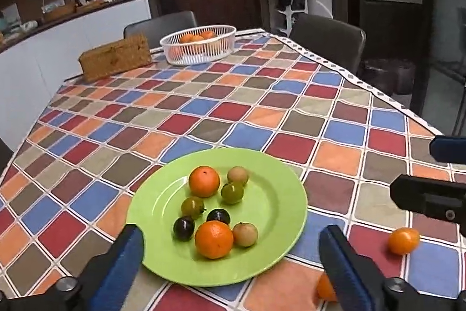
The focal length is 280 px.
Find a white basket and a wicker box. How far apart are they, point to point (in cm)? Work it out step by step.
White basket: at (198, 45), depth ≈ 78.5 cm
Wicker box: at (116, 57), depth ≈ 86.7 cm
Gap across the image ≈ 29.8 cm
Depth gap = 86.7 - 78.5 = 8.2 cm
Total distance = sqrt(gap across the image^2 + depth gap^2) = sqrt(29.8^2 + 8.2^2) = 30.9 cm
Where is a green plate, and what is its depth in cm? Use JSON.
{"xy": [276, 210], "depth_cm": 32.4}
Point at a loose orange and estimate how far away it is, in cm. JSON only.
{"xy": [403, 240], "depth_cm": 24.2}
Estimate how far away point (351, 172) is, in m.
0.37
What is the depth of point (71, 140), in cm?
55.5
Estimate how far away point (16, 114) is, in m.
1.22
